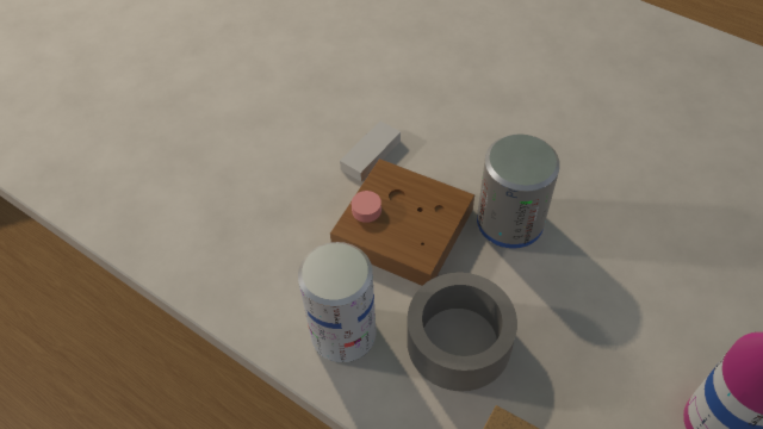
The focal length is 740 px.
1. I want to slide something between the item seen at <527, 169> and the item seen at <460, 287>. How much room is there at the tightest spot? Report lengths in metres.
0.070
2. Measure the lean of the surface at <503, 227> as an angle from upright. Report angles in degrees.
0
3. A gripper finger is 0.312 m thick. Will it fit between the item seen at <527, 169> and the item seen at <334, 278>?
No
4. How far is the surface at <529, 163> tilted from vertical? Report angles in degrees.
90
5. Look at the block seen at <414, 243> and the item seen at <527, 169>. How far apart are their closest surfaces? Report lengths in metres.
0.007
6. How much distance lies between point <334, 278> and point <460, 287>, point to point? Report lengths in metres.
0.146
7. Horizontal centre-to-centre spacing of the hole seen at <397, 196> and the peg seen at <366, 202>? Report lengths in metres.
0.038
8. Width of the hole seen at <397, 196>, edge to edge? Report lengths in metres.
0.019
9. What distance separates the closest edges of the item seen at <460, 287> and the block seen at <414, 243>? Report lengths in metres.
0.015
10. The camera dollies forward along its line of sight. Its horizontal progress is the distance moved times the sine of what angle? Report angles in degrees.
36
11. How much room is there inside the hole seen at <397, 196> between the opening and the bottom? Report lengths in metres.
0.004
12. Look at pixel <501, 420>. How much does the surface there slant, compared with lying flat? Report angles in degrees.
0
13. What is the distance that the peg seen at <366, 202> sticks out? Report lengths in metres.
0.014
